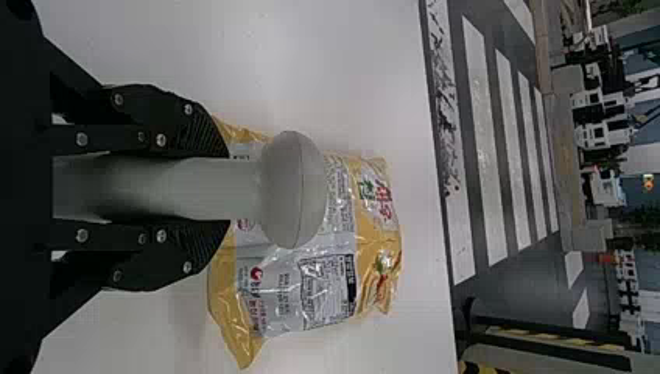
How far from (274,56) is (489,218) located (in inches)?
119.83

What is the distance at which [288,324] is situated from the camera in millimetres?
250

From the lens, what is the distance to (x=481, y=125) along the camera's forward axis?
312.1cm

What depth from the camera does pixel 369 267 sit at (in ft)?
1.037

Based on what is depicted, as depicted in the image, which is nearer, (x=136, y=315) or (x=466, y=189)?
(x=136, y=315)

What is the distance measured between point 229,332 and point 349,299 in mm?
101

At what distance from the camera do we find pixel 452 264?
2.341 meters

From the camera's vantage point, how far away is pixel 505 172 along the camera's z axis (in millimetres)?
3502

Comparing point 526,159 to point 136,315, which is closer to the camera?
point 136,315

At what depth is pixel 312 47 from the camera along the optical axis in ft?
1.295

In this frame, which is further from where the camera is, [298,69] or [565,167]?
[565,167]

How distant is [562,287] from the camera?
16.885 feet

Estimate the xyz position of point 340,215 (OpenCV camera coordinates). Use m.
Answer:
(0.004, 0.027, 0.302)

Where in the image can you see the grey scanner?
(293, 189)

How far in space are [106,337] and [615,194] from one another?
965.2 cm

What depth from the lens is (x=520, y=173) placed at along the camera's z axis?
3956 mm

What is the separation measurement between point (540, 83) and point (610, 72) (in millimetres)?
3906

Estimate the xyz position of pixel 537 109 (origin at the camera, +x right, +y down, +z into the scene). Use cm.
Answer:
(310.3, -116.1, 514.6)
